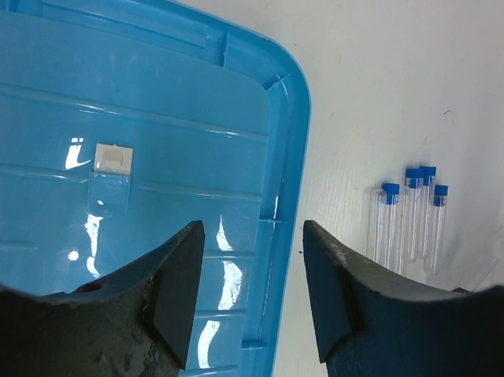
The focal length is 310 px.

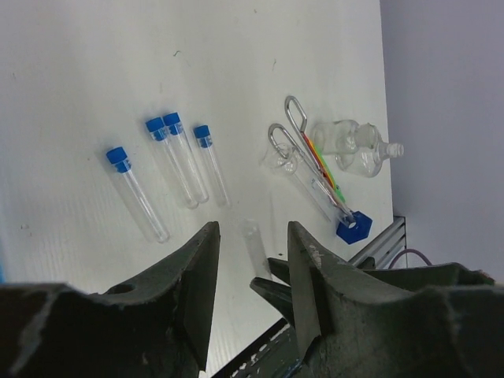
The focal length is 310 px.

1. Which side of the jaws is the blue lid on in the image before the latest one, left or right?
Right.
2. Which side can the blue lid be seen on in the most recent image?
Left.
